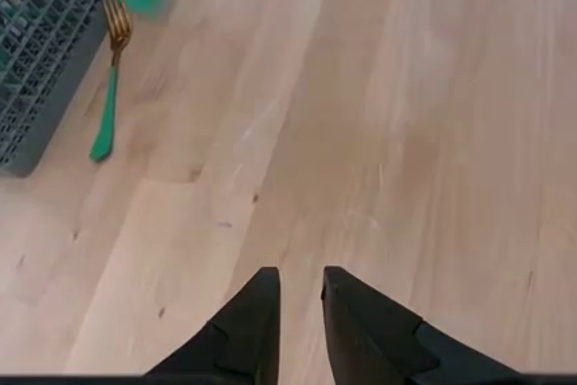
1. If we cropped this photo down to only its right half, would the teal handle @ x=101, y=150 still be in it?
No
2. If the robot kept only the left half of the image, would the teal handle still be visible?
Yes
